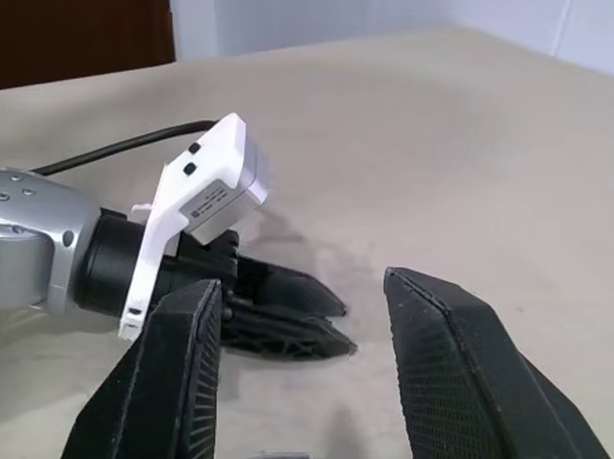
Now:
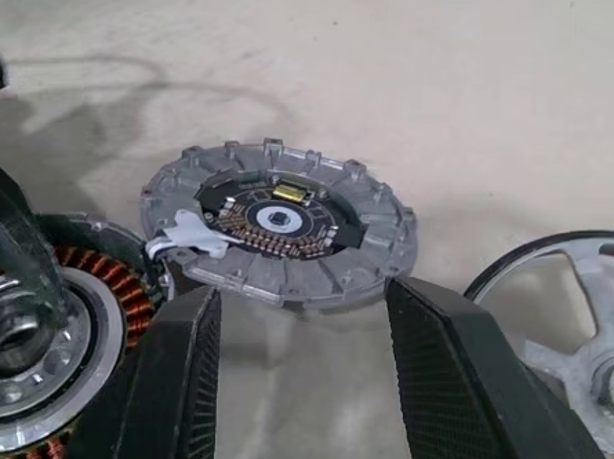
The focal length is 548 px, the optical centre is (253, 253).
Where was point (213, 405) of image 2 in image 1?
on the gripper
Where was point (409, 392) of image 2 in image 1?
on the gripper
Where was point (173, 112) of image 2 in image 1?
[361, 380]
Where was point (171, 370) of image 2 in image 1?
on the gripper
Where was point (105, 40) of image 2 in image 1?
hidden
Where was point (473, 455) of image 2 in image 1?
on the gripper
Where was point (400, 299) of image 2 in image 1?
on the gripper
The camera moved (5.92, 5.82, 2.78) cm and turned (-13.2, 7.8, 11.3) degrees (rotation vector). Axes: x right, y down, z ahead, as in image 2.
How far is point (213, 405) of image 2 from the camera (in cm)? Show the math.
Match in image 1: it moves with the camera, so can't triangulate
Depth ~ 8.0 cm
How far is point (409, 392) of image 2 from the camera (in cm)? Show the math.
Match in image 1: it moves with the camera, so can't triangulate
Depth ~ 9.0 cm
